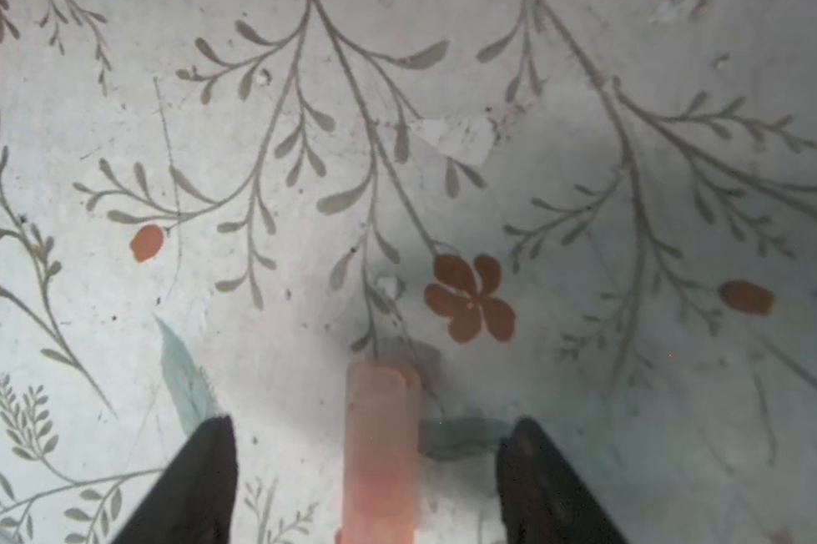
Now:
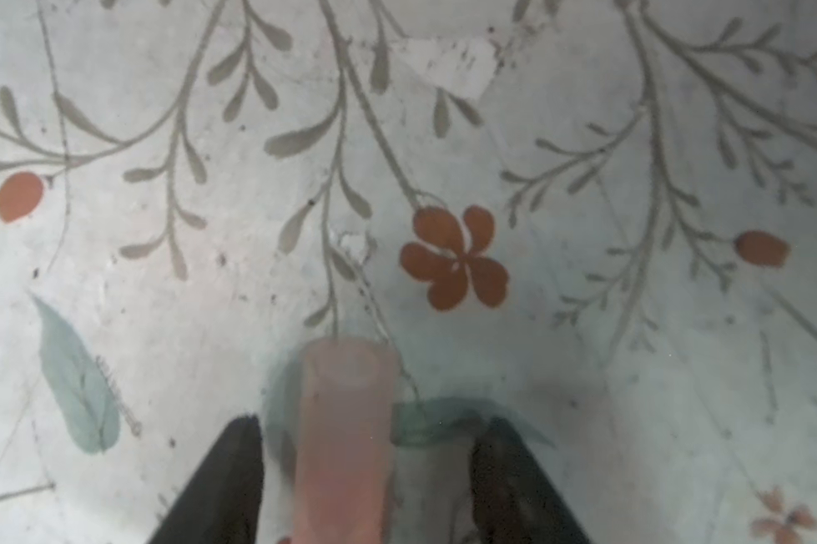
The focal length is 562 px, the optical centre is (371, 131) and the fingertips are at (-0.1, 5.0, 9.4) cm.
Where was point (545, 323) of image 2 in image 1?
[549, 357]
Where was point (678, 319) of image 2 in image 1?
[671, 360]
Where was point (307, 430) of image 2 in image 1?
[351, 435]
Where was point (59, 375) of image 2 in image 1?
[174, 380]
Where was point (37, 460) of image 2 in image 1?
[160, 446]
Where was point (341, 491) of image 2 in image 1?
[380, 489]
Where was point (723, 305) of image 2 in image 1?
[714, 349]
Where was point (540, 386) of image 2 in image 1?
[549, 413]
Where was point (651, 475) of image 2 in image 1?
[658, 504]
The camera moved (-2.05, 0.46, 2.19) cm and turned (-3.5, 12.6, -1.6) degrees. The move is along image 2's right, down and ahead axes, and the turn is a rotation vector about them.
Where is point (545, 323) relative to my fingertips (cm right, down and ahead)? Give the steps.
In image 1: (549, 357)
Lens distortion: small
With the camera's turn undone = (549, 357) rotated by (3.5, -12.6, 1.6) degrees = (412, 312)
Parallax in x = 412 - 545 = -133 px
Pixels from centre = 412 - 371 = 41 px
Depth = (focal length × move right - pixels from centre × move ahead) / parallax = (562 × (-2.05) - 41 × 2.19) / (-133) = (-1152.1 - 89.79) / (-133) = -1241.89 / (-133) = 9.3 cm
Right of the camera ≈ 2.9 cm
Down from the camera ≈ 3.0 cm
Offset = (right, down, depth) - fingertips = (2.9, 3.0, 9.3) - (-0.1, 5.0, 9.4) = (3.0, -2.0, -0.1) cm
Between the fingers? no
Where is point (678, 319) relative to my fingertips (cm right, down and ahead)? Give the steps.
In image 1: (671, 360)
Lens distortion: small
With the camera's turn undone = (671, 360) rotated by (3.5, -12.6, 1.6) degrees = (517, 310)
Parallax in x = 517 - 678 = -161 px
Pixels from centre = 517 - 371 = 146 px
Depth = (focal length × move right - pixels from centre × move ahead) / parallax = (562 × (-2.05) - 146 × 2.19) / (-161) = (-1152.1 - 319.74) / (-161) = -1471.84 / (-161) = 9.1 cm
Right of the camera ≈ 5.0 cm
Down from the camera ≈ 2.9 cm
Offset = (right, down, depth) - fingertips = (5.0, 2.9, 9.1) - (-0.1, 5.0, 9.4) = (5.1, -2.1, -0.3) cm
Between the fingers? no
